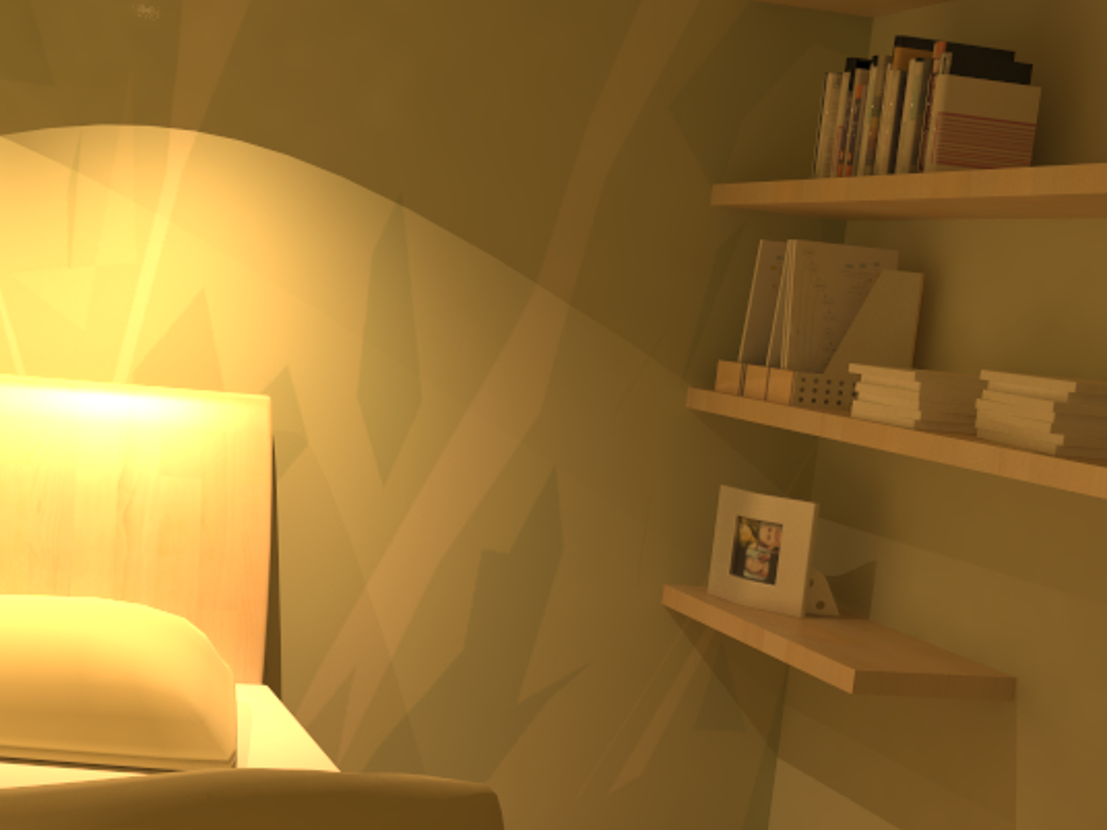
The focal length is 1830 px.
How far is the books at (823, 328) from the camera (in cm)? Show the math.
Opposite edges: (844, 245), (820, 408)
Actual span ≈ 30.4 cm
Span in pixels = sqrt((844 - 820)^2 + (408 - 245)^2) = 165 px
Distance from the camera = focal length * actual span / span in pixels = 1830 * 30.4 / 165 = 337.2 cm
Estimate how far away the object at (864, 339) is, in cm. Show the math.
Opposite edges: (770, 403), (919, 274)
Actual span ≈ 36.2 cm
Span in pixels = sqrt((919 - 770)^2 + (403 - 274)^2) = 197 px
Distance from the camera = focal length * actual span / span in pixels = 1830 * 36.2 / 197 = 336.3 cm
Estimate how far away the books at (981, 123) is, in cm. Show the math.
Opposite edges: (928, 121), (1036, 121)
Actual span ≈ 17.5 cm
Span in pixels = 1036 - 928 = 108 px
Distance from the camera = focal length * actual span / span in pixels = 1830 * 17.5 / 108 = 296.5 cm
